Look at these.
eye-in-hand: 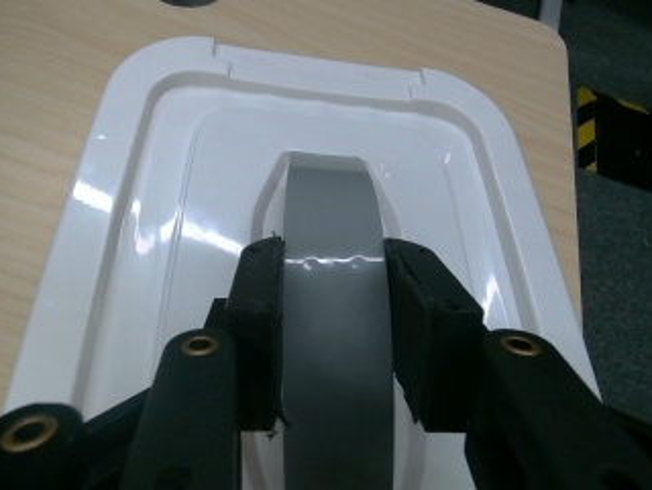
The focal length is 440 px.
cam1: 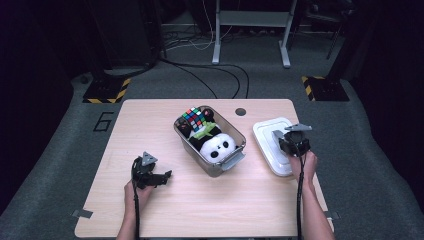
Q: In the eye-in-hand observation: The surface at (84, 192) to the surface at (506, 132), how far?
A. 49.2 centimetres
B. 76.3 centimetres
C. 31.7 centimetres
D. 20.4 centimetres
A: D
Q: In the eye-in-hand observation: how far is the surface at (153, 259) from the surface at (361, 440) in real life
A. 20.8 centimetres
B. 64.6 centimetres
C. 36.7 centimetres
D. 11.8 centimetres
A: D
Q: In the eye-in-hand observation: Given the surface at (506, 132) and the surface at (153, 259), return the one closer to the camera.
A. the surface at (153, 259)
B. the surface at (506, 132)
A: A
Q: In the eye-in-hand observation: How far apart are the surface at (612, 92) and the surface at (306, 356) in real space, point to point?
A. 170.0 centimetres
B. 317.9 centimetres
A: A
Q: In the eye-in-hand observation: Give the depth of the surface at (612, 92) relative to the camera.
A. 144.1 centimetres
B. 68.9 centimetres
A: A
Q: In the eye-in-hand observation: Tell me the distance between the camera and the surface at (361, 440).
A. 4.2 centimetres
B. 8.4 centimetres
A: B
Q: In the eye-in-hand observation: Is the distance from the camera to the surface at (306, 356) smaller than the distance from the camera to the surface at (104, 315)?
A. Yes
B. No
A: A
